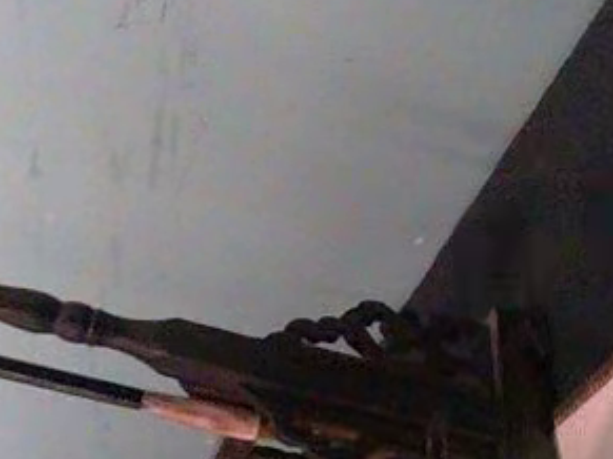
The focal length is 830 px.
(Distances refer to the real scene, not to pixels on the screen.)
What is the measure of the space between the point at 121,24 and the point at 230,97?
59 millimetres

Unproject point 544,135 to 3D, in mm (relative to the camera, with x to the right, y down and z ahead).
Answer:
(100, -39, 351)

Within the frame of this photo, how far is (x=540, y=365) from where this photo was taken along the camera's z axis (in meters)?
0.291

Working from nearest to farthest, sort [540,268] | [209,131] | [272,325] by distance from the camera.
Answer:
[540,268]
[209,131]
[272,325]

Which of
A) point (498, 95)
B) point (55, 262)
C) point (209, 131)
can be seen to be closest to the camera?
point (498, 95)

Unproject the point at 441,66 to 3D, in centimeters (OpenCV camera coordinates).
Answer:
(5.9, -7.1, 36.6)

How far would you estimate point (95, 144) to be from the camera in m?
0.419

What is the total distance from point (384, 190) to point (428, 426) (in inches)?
7.29

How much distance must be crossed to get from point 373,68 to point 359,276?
0.148m

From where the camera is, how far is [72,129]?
1.352 feet

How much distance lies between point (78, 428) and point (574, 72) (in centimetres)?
48.3

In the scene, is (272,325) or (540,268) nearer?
(540,268)

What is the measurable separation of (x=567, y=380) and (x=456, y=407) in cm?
4.3

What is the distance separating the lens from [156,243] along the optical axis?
0.472 meters

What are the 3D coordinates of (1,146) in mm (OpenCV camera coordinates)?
(-155, -42, 425)

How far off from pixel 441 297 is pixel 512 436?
0.165 meters

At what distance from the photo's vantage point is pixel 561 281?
305 millimetres

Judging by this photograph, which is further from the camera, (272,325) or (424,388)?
(272,325)

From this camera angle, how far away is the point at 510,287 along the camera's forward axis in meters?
0.348

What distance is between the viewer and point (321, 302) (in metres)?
0.501

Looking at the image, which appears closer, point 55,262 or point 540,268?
point 540,268

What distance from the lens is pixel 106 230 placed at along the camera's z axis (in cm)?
46.8

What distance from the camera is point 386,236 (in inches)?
17.86
